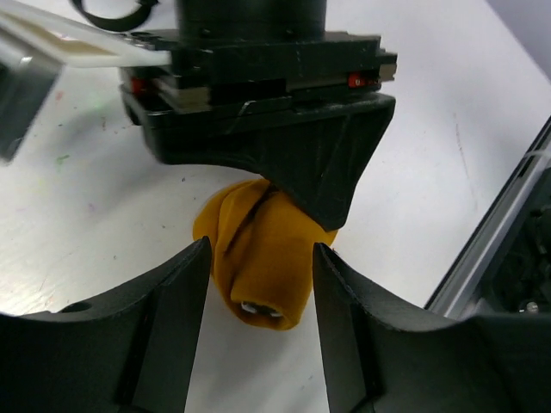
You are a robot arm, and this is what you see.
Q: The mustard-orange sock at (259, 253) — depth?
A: 6.7 inches
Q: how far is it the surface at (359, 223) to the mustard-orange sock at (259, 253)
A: 4.0 inches
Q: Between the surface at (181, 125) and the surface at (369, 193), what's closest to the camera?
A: The surface at (181, 125)
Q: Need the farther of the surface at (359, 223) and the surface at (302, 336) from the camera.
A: The surface at (359, 223)
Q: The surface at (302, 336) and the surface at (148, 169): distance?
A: 5.3 inches
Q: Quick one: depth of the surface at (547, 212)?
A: 11.7 inches
